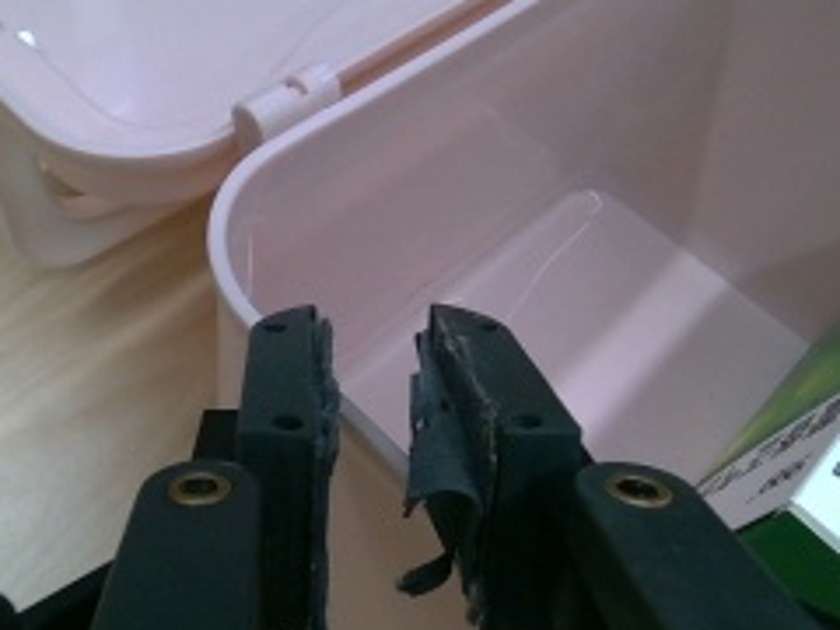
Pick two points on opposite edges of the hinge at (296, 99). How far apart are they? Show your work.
Physical span ≈ 2.2 cm
Endpoints: (236, 131), (338, 77)
Apparent span = sqrt((338 - 236)^2 + (131 - 77)^2) = 115 px
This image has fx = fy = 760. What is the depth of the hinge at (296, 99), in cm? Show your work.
Distance = focal length * physical span / apparent span = 760 * 2.2 / 115 = 14.5 cm
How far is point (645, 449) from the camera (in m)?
0.253
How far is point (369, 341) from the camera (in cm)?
25.6
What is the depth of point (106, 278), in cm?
26.4
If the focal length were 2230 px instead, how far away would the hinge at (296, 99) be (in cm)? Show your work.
Distance = focal length * physical span / apparent span = 2230 * 2.2 / 115 = 42.7 cm
